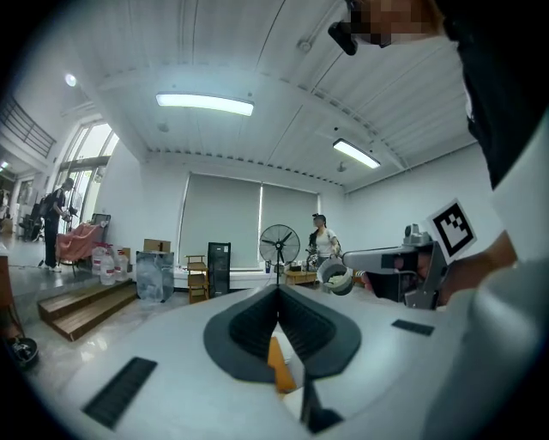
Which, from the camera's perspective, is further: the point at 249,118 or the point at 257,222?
the point at 257,222

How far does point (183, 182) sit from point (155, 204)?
2.519ft

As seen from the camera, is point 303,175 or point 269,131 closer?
point 269,131

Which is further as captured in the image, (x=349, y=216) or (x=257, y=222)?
(x=349, y=216)

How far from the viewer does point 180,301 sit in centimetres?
175.1

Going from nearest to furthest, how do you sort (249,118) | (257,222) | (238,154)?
1. (249,118)
2. (238,154)
3. (257,222)

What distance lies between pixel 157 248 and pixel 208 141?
2.309 m

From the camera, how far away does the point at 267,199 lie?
3243 millimetres

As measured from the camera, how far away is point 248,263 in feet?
9.485

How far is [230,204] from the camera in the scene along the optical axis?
2915mm

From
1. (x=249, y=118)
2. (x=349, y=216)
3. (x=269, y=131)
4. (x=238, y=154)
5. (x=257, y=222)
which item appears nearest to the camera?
(x=249, y=118)

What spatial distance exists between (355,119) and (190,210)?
3564mm

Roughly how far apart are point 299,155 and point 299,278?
8.581 ft

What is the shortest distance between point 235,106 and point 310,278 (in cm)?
312.9

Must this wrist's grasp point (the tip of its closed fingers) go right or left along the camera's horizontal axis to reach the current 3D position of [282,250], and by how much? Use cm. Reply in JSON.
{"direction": "right", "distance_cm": 14.2}

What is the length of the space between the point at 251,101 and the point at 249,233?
8.128ft

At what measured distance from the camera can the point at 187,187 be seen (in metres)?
2.598

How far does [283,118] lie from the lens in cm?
167.1

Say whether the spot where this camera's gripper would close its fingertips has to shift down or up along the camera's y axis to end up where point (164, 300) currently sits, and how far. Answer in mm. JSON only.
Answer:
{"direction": "down", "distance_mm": 1251}

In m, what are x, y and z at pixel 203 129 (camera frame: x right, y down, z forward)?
(-1.240, -1.618, 1.816)

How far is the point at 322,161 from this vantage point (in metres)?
2.772

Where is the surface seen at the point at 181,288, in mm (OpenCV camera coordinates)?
(-1889, 1349, 2124)

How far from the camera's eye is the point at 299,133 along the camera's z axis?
77.84 inches

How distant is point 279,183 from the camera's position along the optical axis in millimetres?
3329

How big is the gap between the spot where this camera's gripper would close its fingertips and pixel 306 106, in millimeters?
2022

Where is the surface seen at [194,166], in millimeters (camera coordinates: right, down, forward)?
(-1867, -1291, 2596)

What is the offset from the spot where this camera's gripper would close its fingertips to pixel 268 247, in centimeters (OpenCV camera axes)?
(-11.9, 45.1, 235.0)
